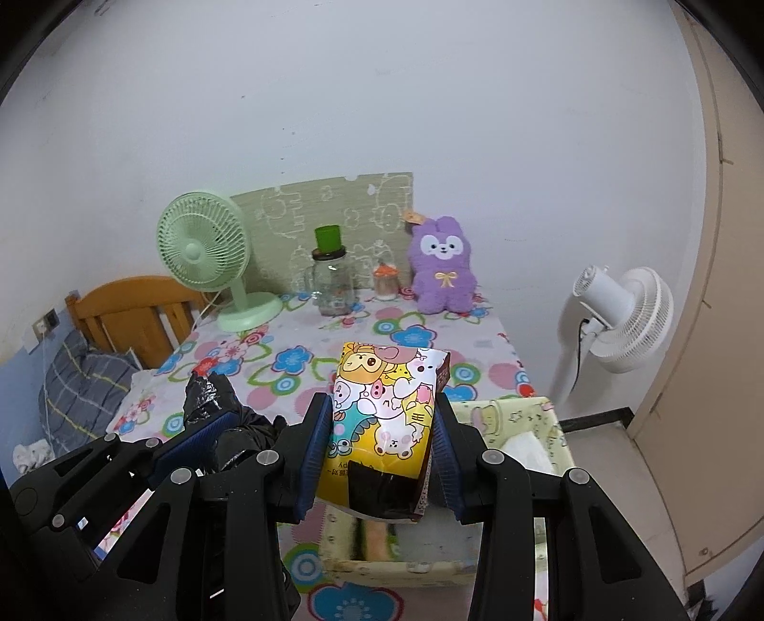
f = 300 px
lens-to-purple plush toy @ 439,251 distance:
58.5 centimeters
closer to camera (the green desk fan @ 203,242 vs the cartoon tissue pack @ 375,473):
the cartoon tissue pack
